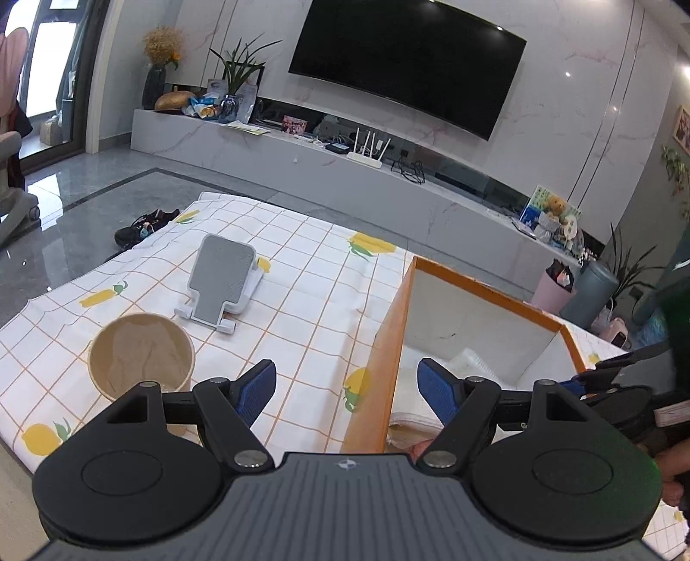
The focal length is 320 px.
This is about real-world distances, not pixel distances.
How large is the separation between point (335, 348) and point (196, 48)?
230.7cm

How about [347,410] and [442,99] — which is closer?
[347,410]

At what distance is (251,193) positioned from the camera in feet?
5.41

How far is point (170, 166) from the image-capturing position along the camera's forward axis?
1.68 meters

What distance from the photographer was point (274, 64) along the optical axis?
157.6cm

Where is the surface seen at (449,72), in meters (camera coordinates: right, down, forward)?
(0.547, -1.140, 1.357)

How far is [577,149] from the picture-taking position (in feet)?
4.75

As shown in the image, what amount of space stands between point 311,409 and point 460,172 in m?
1.81

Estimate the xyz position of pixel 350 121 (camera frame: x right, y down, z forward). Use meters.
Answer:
(0.028, -0.974, 1.706)

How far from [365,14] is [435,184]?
1.08 meters

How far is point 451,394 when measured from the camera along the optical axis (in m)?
0.10

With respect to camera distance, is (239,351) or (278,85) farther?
(278,85)

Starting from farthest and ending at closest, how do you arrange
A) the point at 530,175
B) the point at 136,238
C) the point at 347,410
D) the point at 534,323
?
the point at 530,175 > the point at 136,238 > the point at 534,323 > the point at 347,410

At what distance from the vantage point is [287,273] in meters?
0.44

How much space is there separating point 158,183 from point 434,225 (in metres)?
1.52

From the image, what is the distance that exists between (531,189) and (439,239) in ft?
2.32

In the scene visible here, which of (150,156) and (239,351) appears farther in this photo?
(150,156)

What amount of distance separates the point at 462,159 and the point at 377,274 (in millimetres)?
1523

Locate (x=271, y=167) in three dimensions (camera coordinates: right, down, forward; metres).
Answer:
(-0.411, -0.676, 1.679)

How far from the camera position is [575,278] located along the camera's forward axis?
5.170ft

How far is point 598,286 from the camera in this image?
1.39 metres

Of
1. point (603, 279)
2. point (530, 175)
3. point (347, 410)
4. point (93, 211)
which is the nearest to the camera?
point (347, 410)

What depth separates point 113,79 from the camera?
4.590 ft
